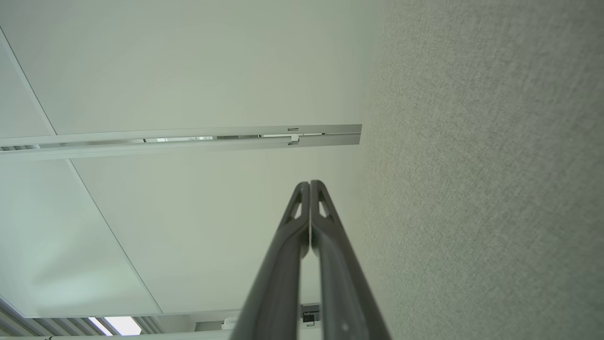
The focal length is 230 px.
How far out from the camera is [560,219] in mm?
106

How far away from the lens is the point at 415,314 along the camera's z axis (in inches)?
9.16

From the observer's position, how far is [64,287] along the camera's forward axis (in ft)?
3.58

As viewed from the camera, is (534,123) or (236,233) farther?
(236,233)

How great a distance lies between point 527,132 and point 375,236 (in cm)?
24.2

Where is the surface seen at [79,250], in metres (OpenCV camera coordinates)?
(-0.981, 0.363, 0.990)

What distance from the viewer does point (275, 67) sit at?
25.97 inches

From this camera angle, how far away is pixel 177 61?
636 mm

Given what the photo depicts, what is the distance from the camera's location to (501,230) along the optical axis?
0.452 ft

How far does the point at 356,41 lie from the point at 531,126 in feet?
2.02

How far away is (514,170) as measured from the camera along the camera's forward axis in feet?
0.42

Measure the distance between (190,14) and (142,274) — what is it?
3.736 ft

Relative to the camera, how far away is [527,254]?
0.403 feet

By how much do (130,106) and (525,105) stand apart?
34.08 inches

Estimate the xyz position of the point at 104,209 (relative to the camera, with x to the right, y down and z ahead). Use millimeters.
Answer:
(-766, 159, 886)

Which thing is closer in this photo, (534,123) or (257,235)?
(534,123)

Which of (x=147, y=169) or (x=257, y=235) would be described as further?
(x=257, y=235)

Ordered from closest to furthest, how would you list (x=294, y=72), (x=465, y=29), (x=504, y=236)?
(x=504, y=236)
(x=465, y=29)
(x=294, y=72)

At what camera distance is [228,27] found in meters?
0.60

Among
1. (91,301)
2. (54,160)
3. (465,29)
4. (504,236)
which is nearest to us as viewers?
(504,236)

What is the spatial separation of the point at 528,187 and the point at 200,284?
4.403 feet

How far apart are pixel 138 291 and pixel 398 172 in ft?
4.77

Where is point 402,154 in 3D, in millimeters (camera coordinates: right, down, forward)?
(109, -15, 250)
